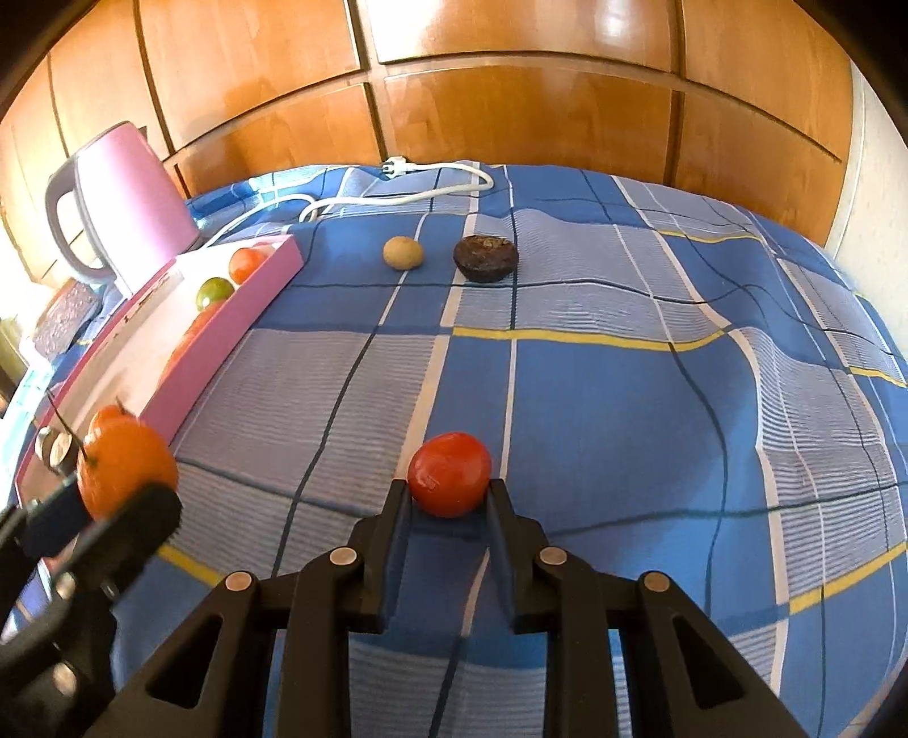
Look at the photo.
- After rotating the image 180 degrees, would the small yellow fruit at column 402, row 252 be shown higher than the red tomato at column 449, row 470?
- no
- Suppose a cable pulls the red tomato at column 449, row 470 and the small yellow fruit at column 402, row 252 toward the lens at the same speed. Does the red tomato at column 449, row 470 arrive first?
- yes
